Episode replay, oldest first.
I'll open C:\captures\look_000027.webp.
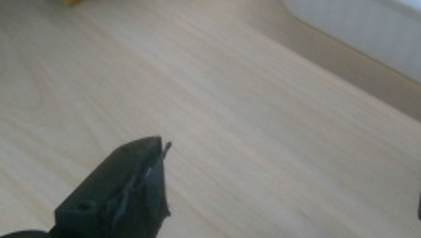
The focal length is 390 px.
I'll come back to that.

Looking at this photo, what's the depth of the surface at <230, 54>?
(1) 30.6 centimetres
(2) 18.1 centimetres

2

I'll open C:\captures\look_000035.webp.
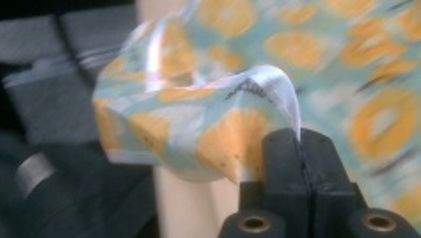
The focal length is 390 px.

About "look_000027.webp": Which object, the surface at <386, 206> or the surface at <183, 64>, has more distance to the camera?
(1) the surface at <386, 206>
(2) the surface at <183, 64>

2

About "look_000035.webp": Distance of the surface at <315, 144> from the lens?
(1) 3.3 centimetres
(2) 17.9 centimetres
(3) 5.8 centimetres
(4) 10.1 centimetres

4

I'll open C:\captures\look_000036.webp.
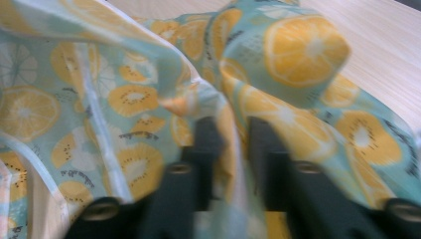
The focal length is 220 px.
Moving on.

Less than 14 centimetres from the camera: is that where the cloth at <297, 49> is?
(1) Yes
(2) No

1

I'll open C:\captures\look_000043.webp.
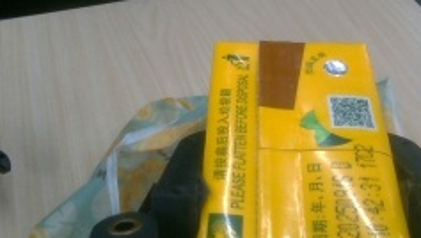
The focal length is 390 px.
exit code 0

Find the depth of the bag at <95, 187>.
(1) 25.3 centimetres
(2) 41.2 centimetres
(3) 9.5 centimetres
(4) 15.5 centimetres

1

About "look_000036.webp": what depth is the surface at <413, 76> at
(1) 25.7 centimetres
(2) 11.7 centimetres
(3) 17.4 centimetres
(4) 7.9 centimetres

1

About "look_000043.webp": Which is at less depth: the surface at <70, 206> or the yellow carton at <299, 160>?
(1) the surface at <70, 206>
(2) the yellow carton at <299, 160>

2

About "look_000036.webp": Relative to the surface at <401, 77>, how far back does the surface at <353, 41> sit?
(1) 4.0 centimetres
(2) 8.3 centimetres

1

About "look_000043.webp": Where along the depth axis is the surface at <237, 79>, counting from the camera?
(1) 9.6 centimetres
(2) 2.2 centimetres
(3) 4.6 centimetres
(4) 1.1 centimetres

1

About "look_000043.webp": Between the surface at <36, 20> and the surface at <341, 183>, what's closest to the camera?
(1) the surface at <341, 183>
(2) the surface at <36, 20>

1

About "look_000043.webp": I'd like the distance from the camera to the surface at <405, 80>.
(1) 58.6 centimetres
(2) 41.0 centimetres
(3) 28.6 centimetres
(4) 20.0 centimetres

2

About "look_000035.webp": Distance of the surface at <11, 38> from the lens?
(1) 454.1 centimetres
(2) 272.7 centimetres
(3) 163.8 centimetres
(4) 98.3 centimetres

3

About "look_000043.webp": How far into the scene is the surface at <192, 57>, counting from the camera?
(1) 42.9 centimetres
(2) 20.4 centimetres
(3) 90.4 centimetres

1

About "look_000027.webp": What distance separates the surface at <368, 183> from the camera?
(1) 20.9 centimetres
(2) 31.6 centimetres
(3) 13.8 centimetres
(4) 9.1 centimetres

3

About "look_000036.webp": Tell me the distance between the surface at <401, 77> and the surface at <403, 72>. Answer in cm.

1.0 centimetres

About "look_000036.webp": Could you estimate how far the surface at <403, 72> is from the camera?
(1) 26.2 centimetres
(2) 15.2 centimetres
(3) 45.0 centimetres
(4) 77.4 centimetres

1

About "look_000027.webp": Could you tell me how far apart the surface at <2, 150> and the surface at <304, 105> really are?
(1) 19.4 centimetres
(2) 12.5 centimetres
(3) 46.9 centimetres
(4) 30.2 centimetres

2

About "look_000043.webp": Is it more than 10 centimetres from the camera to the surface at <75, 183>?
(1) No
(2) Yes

2

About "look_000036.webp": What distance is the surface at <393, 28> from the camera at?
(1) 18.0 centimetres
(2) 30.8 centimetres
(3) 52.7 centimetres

2

